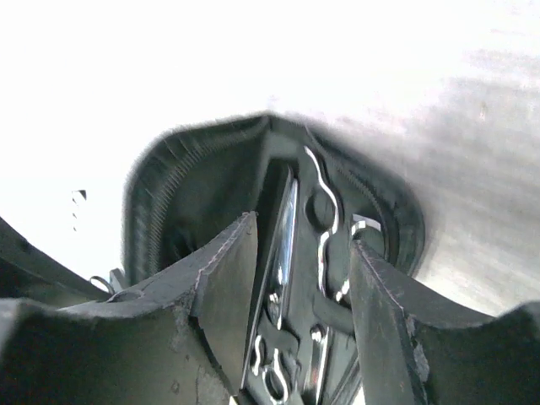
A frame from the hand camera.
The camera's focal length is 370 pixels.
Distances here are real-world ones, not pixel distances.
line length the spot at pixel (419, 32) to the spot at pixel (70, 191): 65.5 centimetres
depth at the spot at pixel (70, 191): 65.7 centimetres
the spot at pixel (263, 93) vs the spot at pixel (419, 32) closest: The spot at pixel (419, 32)
